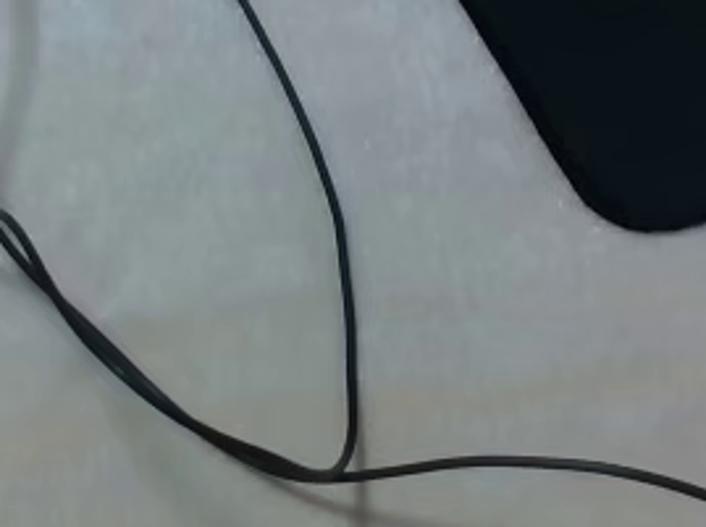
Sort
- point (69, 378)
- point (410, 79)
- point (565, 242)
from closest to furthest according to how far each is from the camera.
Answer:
1. point (69, 378)
2. point (565, 242)
3. point (410, 79)

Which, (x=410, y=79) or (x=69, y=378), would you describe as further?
(x=410, y=79)

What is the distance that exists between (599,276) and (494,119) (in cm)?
5.6

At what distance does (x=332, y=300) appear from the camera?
40.0 cm

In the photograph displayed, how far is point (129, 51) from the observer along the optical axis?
0.44 meters

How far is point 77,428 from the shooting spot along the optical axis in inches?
14.72

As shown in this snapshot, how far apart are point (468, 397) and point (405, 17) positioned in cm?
12.4

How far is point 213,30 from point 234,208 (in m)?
0.06

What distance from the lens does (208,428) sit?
0.38 m

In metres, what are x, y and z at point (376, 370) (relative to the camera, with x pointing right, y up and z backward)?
(0.006, -0.026, -0.389)

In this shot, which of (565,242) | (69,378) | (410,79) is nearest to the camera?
(69,378)

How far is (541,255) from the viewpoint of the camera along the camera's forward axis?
413 millimetres

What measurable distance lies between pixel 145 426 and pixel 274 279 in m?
0.05

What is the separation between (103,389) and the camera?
38.1cm

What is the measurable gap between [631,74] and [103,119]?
0.471 ft

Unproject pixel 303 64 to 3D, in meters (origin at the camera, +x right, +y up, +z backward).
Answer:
(-0.014, 0.054, -0.444)

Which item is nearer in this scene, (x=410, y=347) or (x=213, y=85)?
(x=410, y=347)

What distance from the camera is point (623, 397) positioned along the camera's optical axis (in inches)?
15.37

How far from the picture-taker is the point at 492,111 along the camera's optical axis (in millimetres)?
440

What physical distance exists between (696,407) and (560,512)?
45mm

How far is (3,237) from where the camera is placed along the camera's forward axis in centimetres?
40.4

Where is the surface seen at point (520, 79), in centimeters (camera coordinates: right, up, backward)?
(4.5, 4.9, -44.6)
